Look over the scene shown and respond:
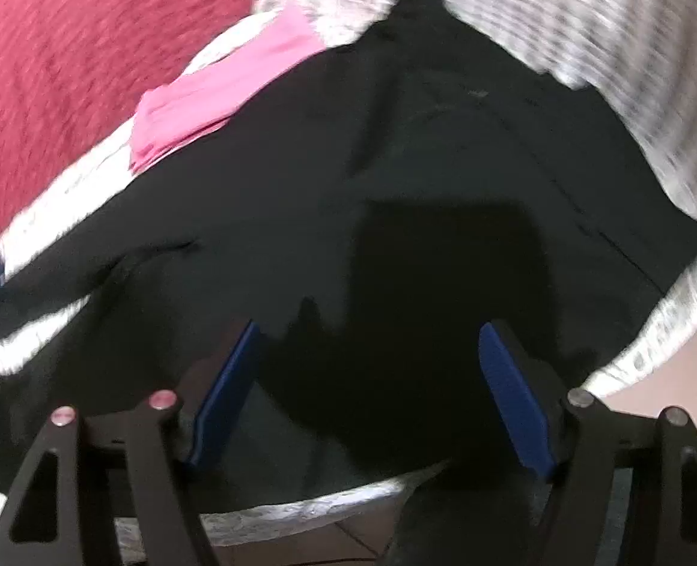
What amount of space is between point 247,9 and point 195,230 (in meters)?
0.430

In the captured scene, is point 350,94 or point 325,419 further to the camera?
point 350,94

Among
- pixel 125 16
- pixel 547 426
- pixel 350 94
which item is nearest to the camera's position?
pixel 547 426

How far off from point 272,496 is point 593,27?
317mm

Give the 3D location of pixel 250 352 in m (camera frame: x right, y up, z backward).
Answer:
(-0.028, -0.020, -0.102)

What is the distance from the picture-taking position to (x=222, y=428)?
0.263ft

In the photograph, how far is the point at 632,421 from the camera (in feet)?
0.208

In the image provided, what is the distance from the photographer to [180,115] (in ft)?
1.213

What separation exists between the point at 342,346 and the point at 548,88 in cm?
17.3

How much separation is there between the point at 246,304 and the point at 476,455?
5.26 inches

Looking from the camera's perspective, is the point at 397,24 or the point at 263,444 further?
the point at 397,24

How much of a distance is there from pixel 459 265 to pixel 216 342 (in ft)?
0.412

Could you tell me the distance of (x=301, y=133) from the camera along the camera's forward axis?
10.22 inches

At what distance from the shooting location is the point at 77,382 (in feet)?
0.713

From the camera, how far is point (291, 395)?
168 mm

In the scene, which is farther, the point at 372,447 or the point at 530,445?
the point at 372,447

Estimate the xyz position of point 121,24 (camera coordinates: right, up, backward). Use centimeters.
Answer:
(-33.5, 35.0, -35.7)

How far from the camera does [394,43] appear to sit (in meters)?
0.266

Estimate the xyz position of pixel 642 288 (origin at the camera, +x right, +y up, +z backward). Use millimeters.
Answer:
(134, -7, -131)

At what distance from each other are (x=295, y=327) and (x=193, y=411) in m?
0.103

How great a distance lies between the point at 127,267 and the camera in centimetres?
21.9

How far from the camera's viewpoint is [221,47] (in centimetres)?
42.5

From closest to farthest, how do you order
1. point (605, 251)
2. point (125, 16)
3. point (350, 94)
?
point (605, 251)
point (350, 94)
point (125, 16)
